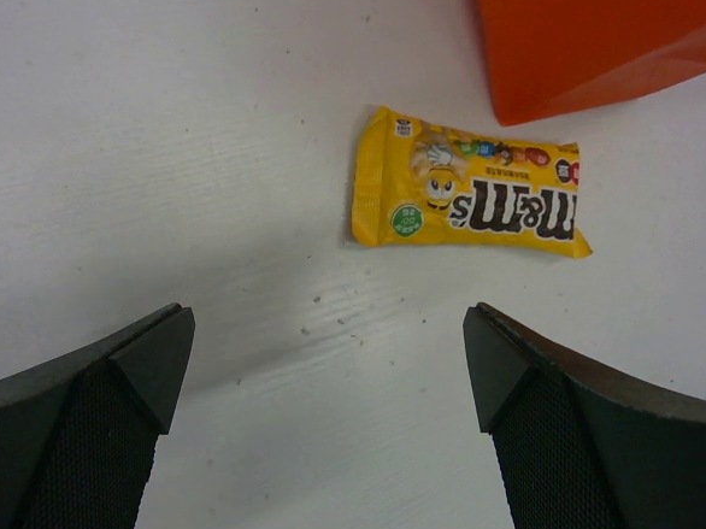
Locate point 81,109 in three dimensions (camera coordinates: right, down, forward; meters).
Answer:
(-0.104, -0.059, 0.176)

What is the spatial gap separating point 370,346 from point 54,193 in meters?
0.149

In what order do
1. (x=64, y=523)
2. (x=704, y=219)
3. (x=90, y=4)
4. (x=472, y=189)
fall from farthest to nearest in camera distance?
(x=704, y=219) → (x=472, y=189) → (x=90, y=4) → (x=64, y=523)

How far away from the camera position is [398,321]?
235 mm

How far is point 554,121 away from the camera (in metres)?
0.268

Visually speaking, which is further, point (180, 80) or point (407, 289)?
point (407, 289)

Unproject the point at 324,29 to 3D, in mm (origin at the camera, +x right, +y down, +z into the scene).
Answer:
(-13, -106, 211)

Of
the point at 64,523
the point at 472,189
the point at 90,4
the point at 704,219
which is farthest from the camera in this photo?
the point at 704,219

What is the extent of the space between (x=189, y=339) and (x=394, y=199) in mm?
110

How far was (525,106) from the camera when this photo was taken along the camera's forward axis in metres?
0.233

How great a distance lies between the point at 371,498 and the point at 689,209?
0.924ft

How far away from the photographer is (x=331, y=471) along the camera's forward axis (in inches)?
8.89

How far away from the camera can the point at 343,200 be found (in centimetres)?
22.0

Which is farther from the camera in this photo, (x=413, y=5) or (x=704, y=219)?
(x=704, y=219)

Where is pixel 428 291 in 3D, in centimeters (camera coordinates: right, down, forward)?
(3.8, 1.4, 24.0)

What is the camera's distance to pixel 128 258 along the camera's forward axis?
18.6cm

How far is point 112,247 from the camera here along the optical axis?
18.4 centimetres

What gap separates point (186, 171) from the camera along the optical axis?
19.2 centimetres

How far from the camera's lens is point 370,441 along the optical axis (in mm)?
233

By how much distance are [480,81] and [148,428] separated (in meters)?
0.221

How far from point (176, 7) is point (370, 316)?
0.157 meters

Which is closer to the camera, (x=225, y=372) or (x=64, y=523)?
(x=64, y=523)

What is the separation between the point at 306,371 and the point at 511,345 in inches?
4.97
